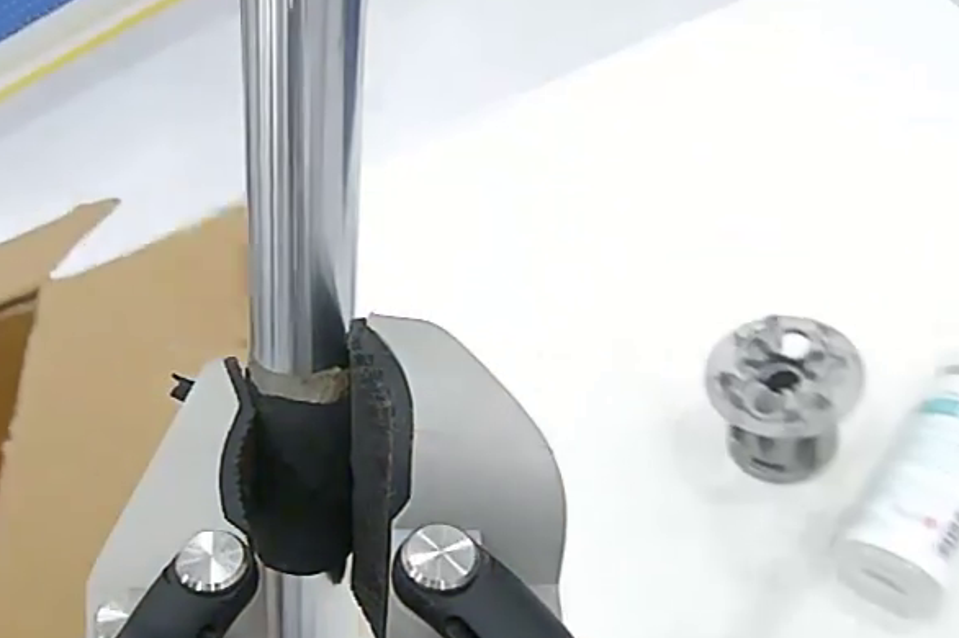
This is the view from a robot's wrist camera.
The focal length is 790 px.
**Question:** If I poke the right side of the flanged metal hub, as seen in the image, does it move closer to the white bottle seen at (936,491)?
**Answer:** No

**Question:** From the camera's view, would pushing the white bottle seen at (936,491) on its left side make it slide toward the flanged metal hub?
**Answer:** No

